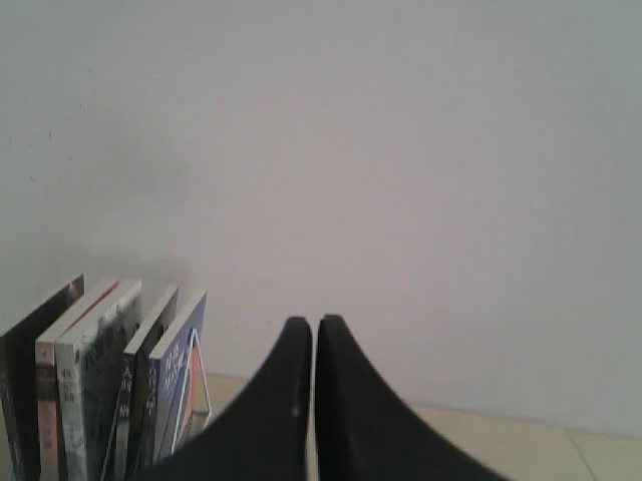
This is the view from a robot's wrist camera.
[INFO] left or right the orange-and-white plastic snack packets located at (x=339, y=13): no orange-and-white plastic snack packets visible
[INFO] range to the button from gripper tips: no button visible
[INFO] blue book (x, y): (x=172, y=394)
